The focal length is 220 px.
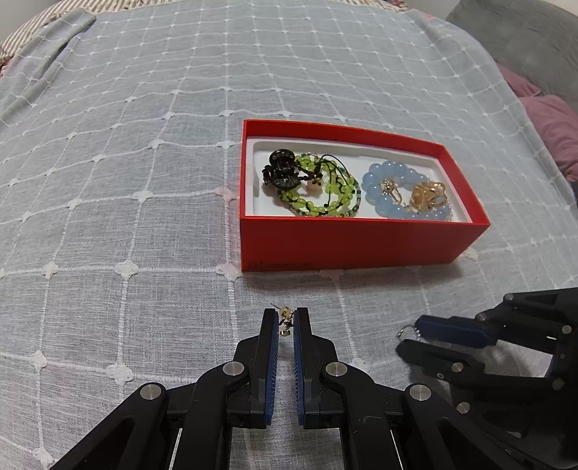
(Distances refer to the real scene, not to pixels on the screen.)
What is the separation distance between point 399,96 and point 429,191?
344 millimetres

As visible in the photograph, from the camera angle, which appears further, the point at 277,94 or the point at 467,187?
the point at 277,94

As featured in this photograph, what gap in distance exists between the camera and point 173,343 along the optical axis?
0.137 metres

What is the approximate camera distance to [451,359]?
119mm

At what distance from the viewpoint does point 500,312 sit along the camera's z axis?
0.122 metres

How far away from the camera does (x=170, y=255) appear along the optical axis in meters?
0.169

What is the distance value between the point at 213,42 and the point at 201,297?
59.3 cm

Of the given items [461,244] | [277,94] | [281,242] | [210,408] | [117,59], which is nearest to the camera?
[210,408]

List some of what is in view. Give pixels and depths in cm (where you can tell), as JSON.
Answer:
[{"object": "black hair clip", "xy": [282, 173], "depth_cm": 15.8}, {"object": "red box", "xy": [361, 246], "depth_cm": 16.1}, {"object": "green bead bracelet", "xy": [321, 191]}, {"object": "blue bead bracelet", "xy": [393, 180]}, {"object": "grey checked bedspread", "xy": [144, 180], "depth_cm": 20.6}, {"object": "small gold earring", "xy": [285, 318]}]

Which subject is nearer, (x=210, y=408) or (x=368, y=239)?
(x=210, y=408)

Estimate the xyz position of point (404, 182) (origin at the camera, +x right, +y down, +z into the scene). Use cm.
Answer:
(8.9, -4.6, 18.8)

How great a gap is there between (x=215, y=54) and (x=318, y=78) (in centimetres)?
22.9

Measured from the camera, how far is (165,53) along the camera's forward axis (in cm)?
43.9

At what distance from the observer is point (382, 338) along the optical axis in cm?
15.7

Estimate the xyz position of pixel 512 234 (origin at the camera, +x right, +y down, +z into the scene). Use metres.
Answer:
(0.267, -0.010, 0.234)

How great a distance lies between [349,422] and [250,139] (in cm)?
18.1

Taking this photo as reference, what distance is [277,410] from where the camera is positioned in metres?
0.124

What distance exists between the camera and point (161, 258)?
0.545 ft
